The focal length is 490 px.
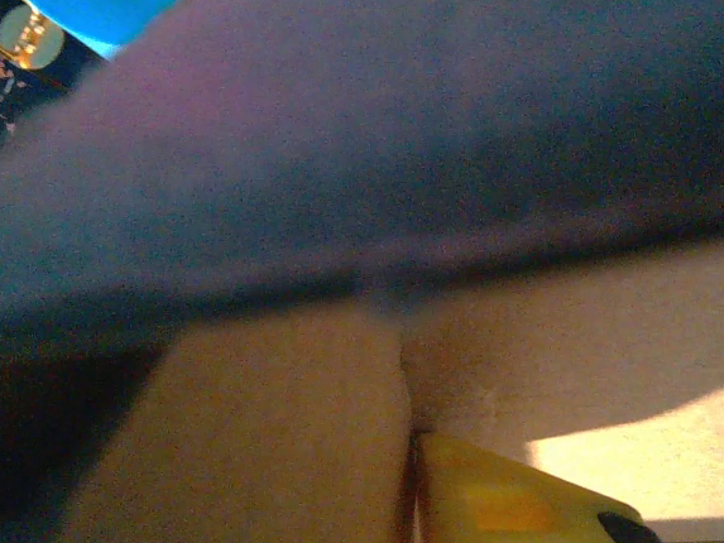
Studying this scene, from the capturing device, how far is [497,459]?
7.7 centimetres

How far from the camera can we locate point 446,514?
62 millimetres

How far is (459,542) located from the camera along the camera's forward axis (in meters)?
0.056

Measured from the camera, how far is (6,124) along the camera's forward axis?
0.274 metres

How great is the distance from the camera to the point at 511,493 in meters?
0.069

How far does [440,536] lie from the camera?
61 millimetres

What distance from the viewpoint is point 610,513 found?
2.41 inches

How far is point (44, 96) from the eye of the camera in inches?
10.75

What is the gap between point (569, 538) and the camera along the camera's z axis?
0.185 ft
